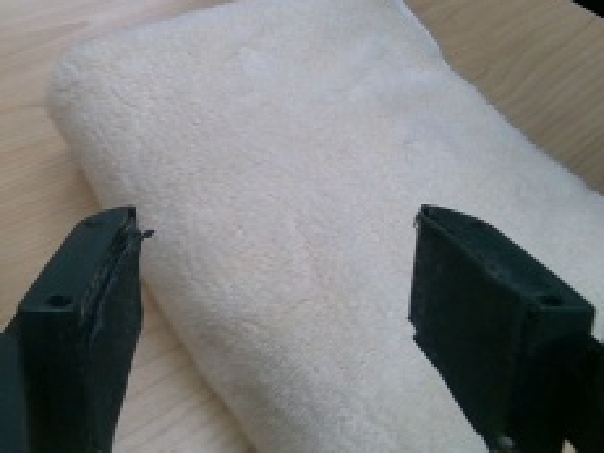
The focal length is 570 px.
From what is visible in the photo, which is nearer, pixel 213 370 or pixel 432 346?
pixel 432 346

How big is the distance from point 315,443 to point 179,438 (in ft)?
0.160

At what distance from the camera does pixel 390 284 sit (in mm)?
177

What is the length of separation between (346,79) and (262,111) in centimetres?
4.4

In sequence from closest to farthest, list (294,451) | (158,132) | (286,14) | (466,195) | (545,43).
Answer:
1. (294,451)
2. (158,132)
3. (466,195)
4. (286,14)
5. (545,43)

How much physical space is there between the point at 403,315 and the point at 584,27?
325mm

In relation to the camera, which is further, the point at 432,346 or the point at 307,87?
the point at 307,87

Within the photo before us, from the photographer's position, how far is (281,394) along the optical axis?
157 millimetres

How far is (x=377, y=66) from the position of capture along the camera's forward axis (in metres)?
0.243

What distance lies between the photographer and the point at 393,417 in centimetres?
15.6

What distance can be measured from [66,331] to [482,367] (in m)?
0.057

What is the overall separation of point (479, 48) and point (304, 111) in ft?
0.640

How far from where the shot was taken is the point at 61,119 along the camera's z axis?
0.201 metres

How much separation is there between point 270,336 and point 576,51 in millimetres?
321

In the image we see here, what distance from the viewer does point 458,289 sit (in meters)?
0.091

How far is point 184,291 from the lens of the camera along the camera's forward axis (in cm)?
17.1

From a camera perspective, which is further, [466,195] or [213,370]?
[466,195]

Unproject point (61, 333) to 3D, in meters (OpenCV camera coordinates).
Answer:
(-0.030, 0.013, 0.067)

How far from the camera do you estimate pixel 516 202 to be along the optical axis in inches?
8.47

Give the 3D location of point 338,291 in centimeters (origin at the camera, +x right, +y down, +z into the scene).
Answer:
(1.0, 1.9, 17.0)

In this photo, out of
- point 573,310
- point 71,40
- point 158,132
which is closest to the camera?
point 573,310

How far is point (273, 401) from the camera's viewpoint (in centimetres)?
15.7

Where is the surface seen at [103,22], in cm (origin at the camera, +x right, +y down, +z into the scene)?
(-11.1, -11.4, 30.1)
